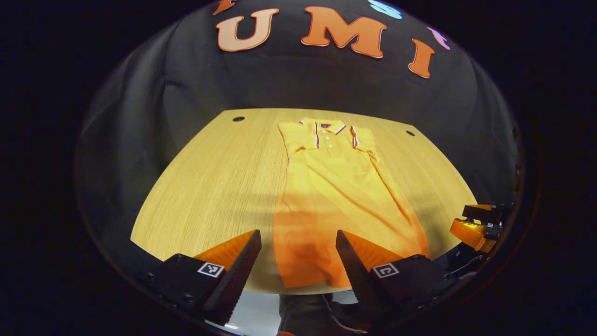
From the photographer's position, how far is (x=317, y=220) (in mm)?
241

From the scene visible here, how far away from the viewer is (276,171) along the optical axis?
1.126 ft

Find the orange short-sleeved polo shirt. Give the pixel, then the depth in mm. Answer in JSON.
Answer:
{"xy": [338, 196], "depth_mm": 282}

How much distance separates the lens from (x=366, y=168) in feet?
1.156

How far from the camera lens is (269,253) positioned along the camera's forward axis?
0.197 meters

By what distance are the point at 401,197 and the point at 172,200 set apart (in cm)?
53.0

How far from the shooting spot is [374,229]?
222 mm

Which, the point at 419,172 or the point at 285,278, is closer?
the point at 285,278

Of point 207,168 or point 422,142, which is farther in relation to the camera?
point 422,142

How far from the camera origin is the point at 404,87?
1.663 ft

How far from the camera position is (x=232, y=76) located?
535 mm

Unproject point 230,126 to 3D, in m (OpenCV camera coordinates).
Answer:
(-0.273, -0.205, 0.539)

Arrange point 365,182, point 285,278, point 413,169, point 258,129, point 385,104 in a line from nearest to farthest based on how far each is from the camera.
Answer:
point 285,278 < point 365,182 < point 413,169 < point 258,129 < point 385,104

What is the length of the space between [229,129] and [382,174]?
0.551 metres

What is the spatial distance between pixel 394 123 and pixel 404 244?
2.446 ft

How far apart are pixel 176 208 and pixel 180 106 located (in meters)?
0.748

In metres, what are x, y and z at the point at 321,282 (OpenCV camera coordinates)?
(0.035, 0.184, 0.158)

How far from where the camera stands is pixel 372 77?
507 mm

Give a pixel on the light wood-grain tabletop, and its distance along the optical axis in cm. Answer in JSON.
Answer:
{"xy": [209, 186], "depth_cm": 29.6}
